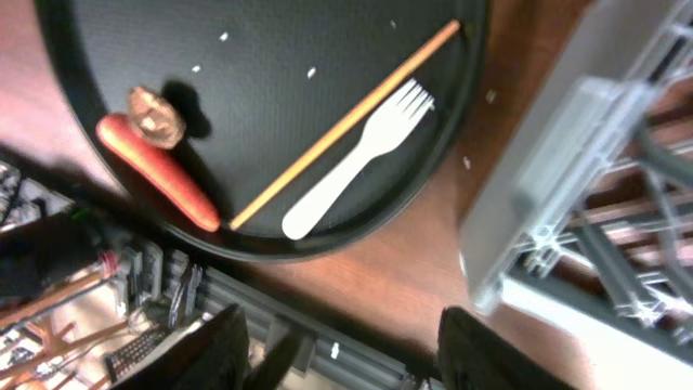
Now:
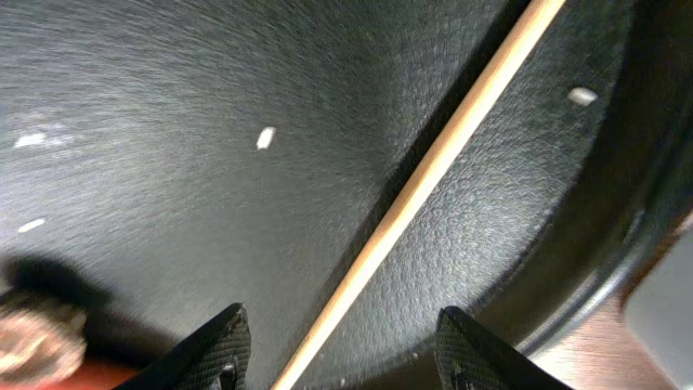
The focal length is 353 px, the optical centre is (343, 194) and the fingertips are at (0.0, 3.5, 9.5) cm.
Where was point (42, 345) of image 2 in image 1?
[167, 126]
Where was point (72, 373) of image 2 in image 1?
[168, 148]
